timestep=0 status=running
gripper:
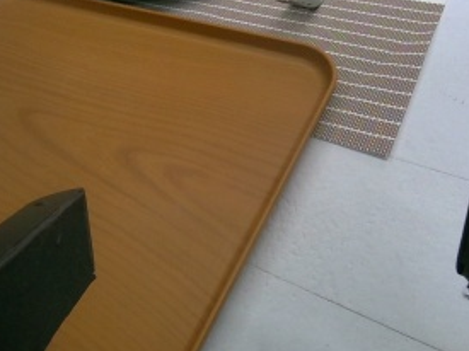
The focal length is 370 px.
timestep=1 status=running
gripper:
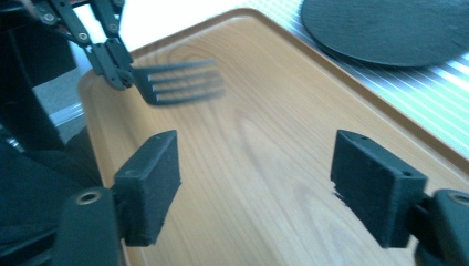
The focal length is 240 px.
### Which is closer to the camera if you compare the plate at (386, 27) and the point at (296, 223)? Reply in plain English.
Of the plate at (386, 27) and the point at (296, 223), the shallower in depth is the point at (296, 223).

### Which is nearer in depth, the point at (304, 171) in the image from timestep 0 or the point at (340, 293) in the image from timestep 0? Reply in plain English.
Between the point at (304, 171) in the image from timestep 0 and the point at (340, 293) in the image from timestep 0, the lens is nearest to the point at (340, 293) in the image from timestep 0.

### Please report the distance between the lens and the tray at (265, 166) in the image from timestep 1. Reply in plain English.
The image puts the tray at (265, 166) in the image from timestep 1 at a depth of 216 mm.

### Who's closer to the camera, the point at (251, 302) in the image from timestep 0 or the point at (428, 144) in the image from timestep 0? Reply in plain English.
Depth-wise, of the point at (251, 302) in the image from timestep 0 and the point at (428, 144) in the image from timestep 0, the nearer is the point at (251, 302) in the image from timestep 0.

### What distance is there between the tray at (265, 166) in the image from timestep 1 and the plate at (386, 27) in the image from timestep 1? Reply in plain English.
In the real scene, the tray at (265, 166) in the image from timestep 1 and the plate at (386, 27) in the image from timestep 1 are separated by 238 mm, point to point.

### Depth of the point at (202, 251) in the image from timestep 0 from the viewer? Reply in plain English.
The depth at the point at (202, 251) in the image from timestep 0 is 199 mm.

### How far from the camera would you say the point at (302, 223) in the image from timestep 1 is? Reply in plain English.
The range from the camera to the point at (302, 223) in the image from timestep 1 is 185 mm.

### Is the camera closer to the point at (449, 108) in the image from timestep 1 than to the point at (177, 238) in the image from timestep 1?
No

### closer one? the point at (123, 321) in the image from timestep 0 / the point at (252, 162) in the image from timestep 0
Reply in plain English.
Between the point at (123, 321) in the image from timestep 0 and the point at (252, 162) in the image from timestep 0, the one that comes first in depth is the point at (123, 321) in the image from timestep 0.

